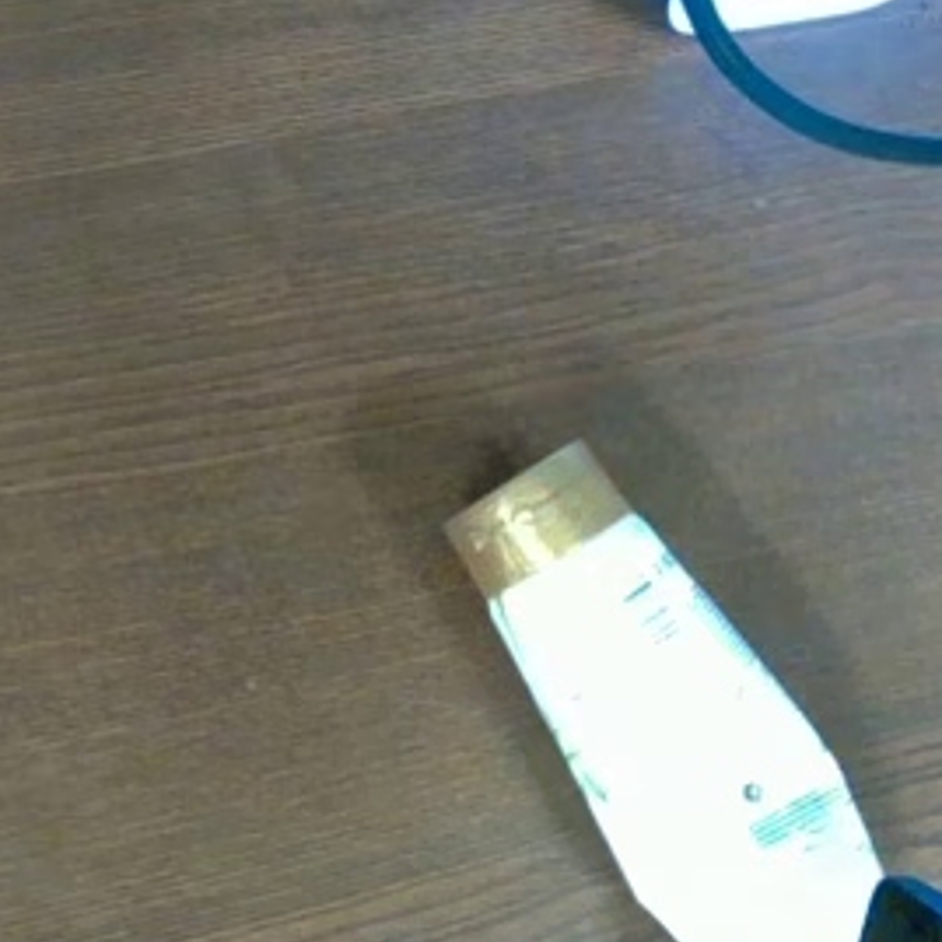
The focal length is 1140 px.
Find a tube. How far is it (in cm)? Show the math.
Location: (702, 761)
Opposite edges: (624, 878), (819, 741)
Size in pixels = √((819 - 624)² + (878 - 741)²) = 238 px
Actual size ≈ 6.6 cm
Distance = focal length × actual size / size in pixels = 1140 × 6.6 / 238 = 31.6 cm
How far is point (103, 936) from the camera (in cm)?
33.3
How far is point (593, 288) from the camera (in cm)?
37.1
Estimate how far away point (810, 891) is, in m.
0.309
